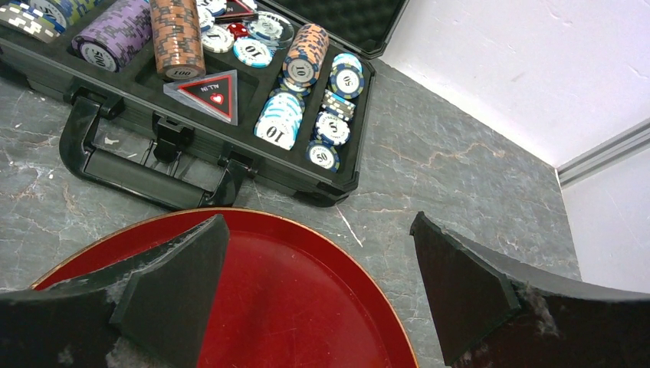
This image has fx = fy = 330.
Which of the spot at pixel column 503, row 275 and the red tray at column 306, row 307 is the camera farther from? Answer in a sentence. The farther one is the red tray at column 306, row 307.
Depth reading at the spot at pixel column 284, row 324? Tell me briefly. Approximately 0.269 m.
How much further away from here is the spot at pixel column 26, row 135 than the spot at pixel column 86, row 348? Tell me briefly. Around 0.201 m, I think.
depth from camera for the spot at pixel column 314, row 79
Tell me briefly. Looks like 0.361 m.
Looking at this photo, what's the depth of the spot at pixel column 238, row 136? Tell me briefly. Maybe 0.283 m.
